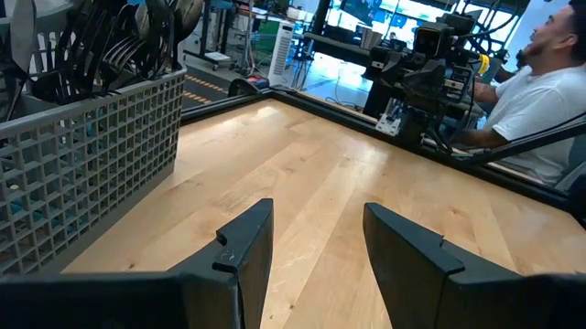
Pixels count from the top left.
(1) Give the depth of the spot at x=37, y=194 relative to the camera.
(A) 13cm
(B) 19cm
Solution: B
(2) Looking at this photo, is the spot at x=556, y=260 or the spot at x=477, y=196 farther from where the picture was taken?
(A) the spot at x=556, y=260
(B) the spot at x=477, y=196
Solution: B
(3) Is the spot at x=569, y=217 located more distant from the camera compared to the spot at x=145, y=154?
(A) No
(B) Yes
Solution: B
(4) Tell me the distance from the viewpoint to the spot at x=266, y=157.
(A) 48cm
(B) 28cm
Solution: A
(5) Please determine how far apart the spot at x=556, y=260 and the spot at x=509, y=234 are.
(A) 6cm
(B) 13cm
(C) 3cm
(D) 25cm
Solution: A
(6) Tell me how far into the scene the spot at x=509, y=234 sits, measured from the camera.
(A) 47cm
(B) 30cm
Solution: A
(7) Calculate the distance from the spot at x=145, y=154 to the spot at x=37, y=194.
(A) 67cm
(B) 21cm
(C) 12cm
(D) 38cm
Solution: C
